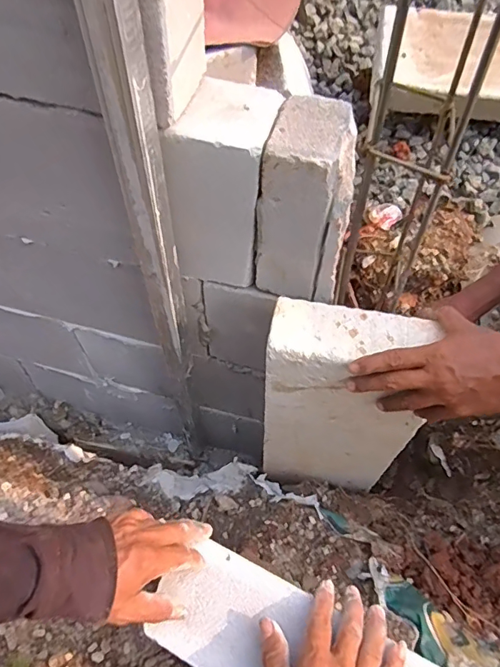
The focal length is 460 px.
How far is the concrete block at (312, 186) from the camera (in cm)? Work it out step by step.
Opposite edges: (315, 95), (295, 299)
Physical span ≈ 21.9 cm
Span in the image = √((315 − 295)² + (299 − 95)²) = 205 px
Distance = focal length × physical span / span in the image = 460 × 21.9 / 205 = 49.1 cm
